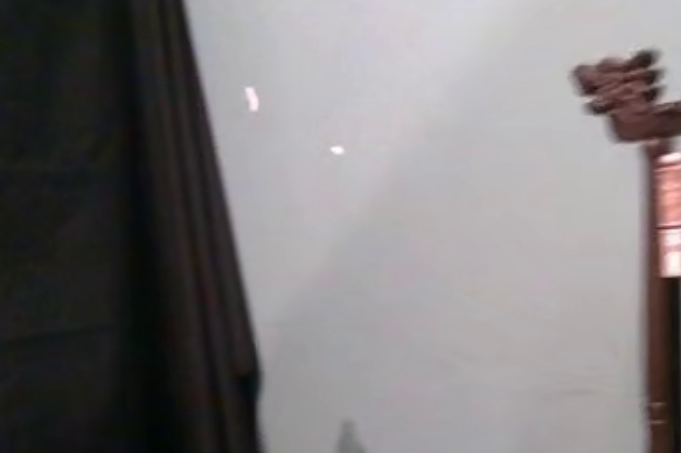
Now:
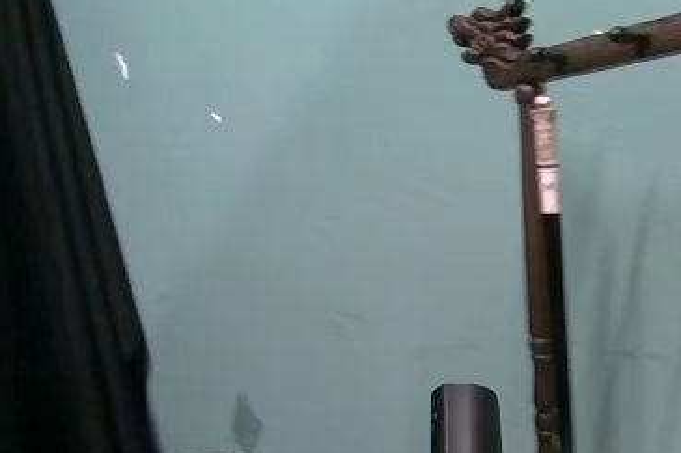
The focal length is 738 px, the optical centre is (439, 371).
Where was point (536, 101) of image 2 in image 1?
[664, 159]
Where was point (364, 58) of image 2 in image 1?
[485, 98]
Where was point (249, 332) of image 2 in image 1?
[357, 361]
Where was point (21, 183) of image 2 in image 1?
[155, 208]
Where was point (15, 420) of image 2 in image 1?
[137, 431]
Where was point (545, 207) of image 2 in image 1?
[669, 269]
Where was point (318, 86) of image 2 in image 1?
[438, 124]
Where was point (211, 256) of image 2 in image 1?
[326, 284]
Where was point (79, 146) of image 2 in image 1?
[209, 174]
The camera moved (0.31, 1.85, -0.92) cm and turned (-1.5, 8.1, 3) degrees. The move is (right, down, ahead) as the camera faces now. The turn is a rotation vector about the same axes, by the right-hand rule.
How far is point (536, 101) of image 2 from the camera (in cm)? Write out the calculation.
Match in image 1: (664, 159)
Lens distortion: small
With the camera's turn undone = (664, 159) rotated by (1.5, -8.1, -3) degrees = (544, 136)
Shift in y = 136 − 101 = 35 px
Pixels from centre = 136 − 371 = -235 px
Depth = (focal length × move down − pixels from centre × move ahead) ÷ shift = (738 × 1.85 − (-235) × (-0.92)) ÷ 35 = (1365.3 − 216.2) ÷ 35 = 1149.1 ÷ 35 = 32.8 cm
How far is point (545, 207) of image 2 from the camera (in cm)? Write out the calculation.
Match in image 1: (669, 269)
Lens distortion: small
With the camera's turn undone = (669, 269) rotated by (1.5, -8.1, -3) degrees = (553, 244)
Shift in y = 244 − 207 = 37 px
Pixels from centre = 244 − 371 = -127 px
Depth = (focal length × move down − pixels from centre × move ahead) ÷ shift = (738 × 1.85 − (-127) × (-0.92)) ÷ 37 = (1365.3 − 116.84) ÷ 37 = 1248.46 ÷ 37 = 33.7 cm
